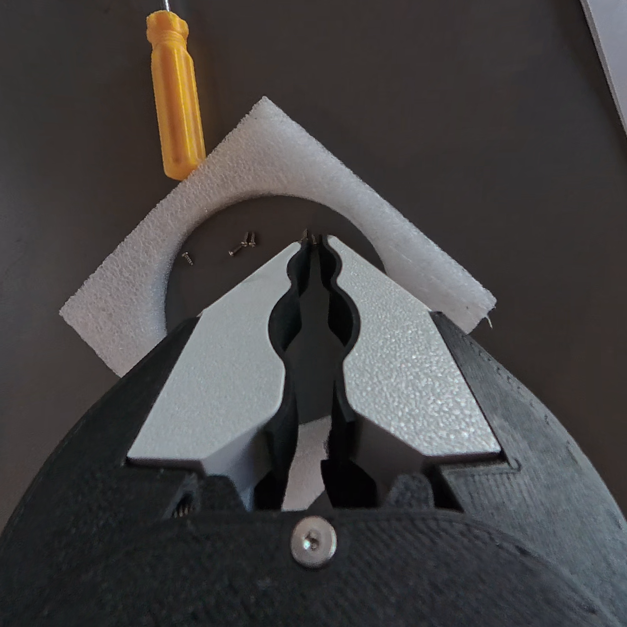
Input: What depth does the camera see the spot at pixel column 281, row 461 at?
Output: Roughly 3.1 in.
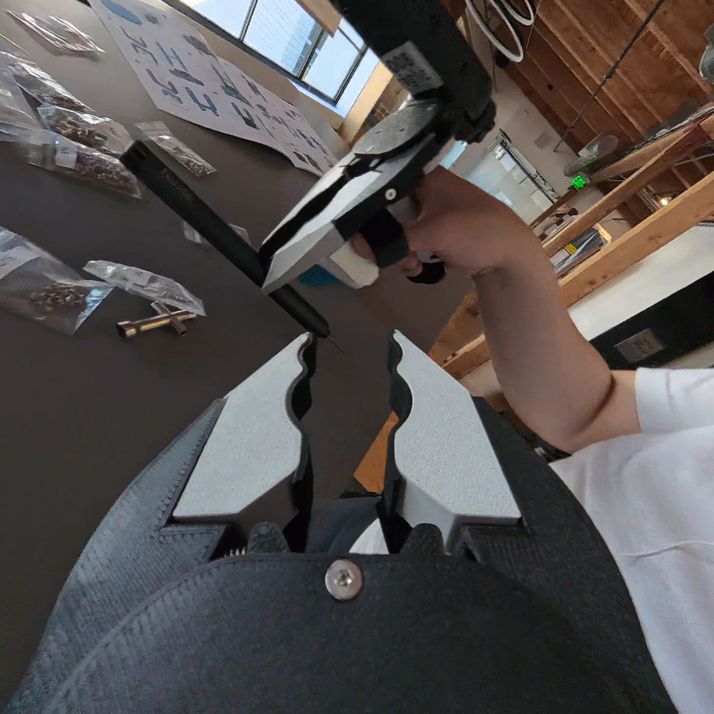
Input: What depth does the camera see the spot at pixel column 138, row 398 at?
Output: Roughly 6.3 in.
